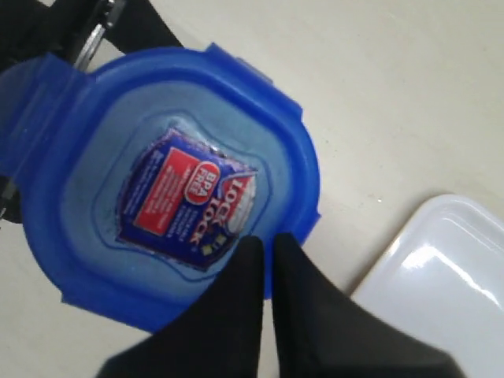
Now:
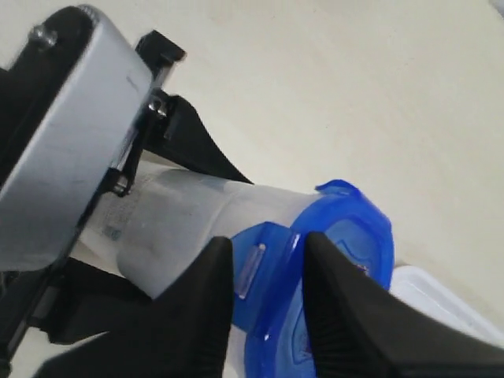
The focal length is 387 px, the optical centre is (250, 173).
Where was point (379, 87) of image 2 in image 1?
out of view
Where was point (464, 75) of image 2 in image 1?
out of view
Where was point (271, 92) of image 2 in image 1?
[272, 12]
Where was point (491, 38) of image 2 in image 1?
out of view
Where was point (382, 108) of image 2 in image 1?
[403, 23]
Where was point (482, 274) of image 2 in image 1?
out of view
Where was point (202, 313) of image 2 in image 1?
on the gripper
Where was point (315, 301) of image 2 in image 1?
on the gripper
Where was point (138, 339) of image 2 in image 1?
on the gripper
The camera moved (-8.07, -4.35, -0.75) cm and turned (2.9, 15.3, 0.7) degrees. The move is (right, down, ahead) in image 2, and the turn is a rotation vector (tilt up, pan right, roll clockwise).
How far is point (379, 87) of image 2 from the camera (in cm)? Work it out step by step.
Match in image 1: out of view, so can't triangulate
Depth ≈ 33.2 cm
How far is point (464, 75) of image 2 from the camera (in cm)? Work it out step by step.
Match in image 1: out of view, so can't triangulate
Depth ≈ 35.9 cm
